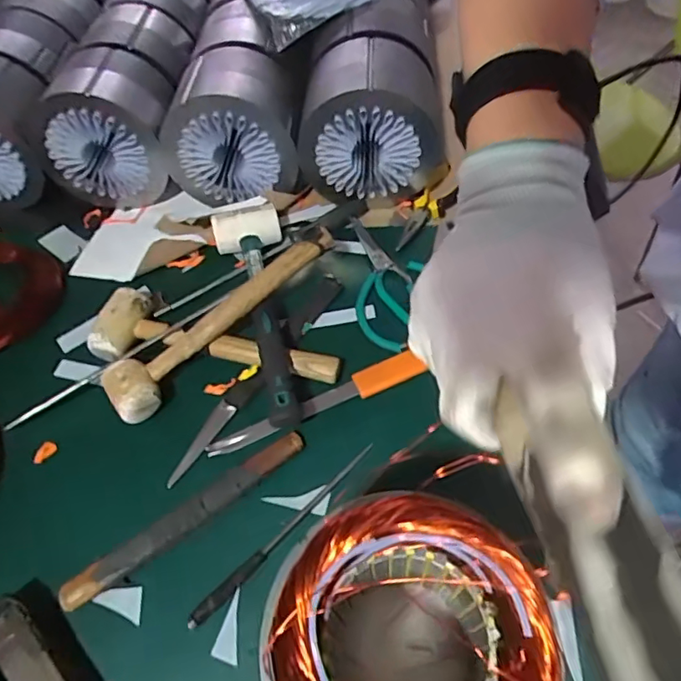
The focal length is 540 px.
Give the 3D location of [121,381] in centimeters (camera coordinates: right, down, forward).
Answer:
(-20.6, 3.9, 51.0)

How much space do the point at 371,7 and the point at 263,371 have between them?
0.477 m

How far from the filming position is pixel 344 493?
1.589ft

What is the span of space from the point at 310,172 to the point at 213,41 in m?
0.206

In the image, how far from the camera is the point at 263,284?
54.5 cm

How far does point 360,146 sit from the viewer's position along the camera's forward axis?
0.623 meters

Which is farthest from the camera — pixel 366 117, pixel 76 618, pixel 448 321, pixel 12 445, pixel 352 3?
pixel 352 3

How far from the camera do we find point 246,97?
0.601 metres

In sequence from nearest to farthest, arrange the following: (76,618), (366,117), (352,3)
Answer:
(76,618), (366,117), (352,3)

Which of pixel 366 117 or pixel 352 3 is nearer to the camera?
pixel 366 117

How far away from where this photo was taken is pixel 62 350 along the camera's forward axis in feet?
1.946

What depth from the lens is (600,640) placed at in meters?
0.142

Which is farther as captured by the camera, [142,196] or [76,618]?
[142,196]

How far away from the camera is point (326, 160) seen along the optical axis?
0.635m

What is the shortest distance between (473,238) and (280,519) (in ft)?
1.076

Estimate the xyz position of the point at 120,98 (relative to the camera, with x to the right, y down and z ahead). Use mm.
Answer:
(-266, -294, 657)

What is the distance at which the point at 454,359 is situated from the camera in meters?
0.222

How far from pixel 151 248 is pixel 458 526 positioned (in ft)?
1.614

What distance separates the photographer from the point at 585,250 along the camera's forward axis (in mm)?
226

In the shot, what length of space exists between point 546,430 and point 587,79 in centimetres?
19.3

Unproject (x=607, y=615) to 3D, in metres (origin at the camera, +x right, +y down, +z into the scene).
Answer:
(0.070, 0.072, 0.142)

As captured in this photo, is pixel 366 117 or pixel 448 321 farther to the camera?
pixel 366 117

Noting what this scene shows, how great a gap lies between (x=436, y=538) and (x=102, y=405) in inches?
15.77
